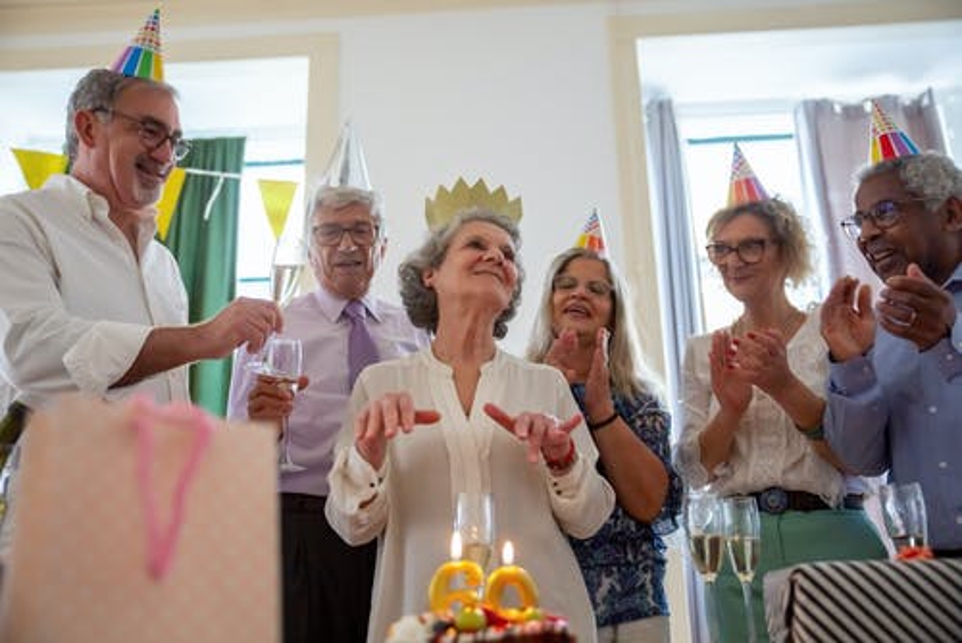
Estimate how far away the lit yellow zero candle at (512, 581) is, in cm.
92.5
